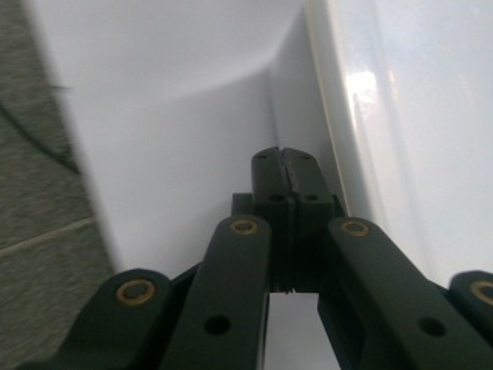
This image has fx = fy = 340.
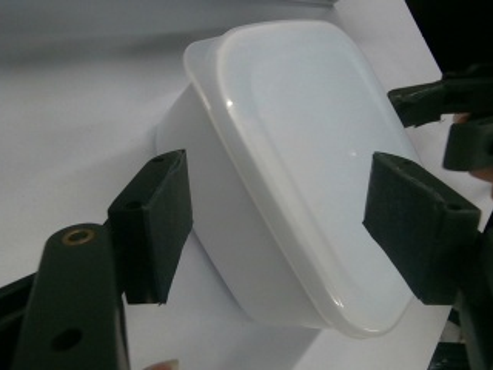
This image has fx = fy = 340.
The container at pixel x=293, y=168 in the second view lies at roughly 4.5 in from the camera.
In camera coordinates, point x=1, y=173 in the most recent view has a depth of 4.6 in.
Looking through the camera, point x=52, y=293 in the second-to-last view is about 29.5 in away.
